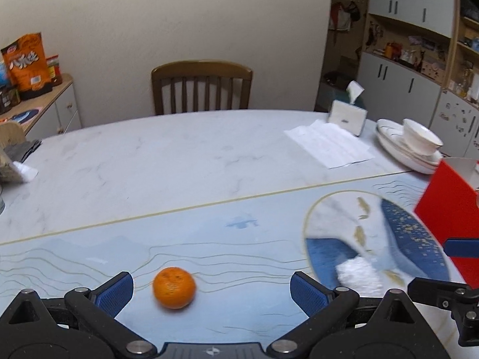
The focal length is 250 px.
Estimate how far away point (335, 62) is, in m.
2.265
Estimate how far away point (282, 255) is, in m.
0.256
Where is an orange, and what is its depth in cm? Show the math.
Position in the image: (175, 287)
Endpoints: (152, 288), (196, 288)
Size in the image = 196 - 152 = 44 px
Actual size: about 3.7 cm
Distance = focal length * actual size / size in the image = 250 * 3.7 / 44 = 21.0 cm
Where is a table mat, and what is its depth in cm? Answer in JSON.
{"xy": [215, 226], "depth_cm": 28.4}
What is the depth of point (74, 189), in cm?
32.5
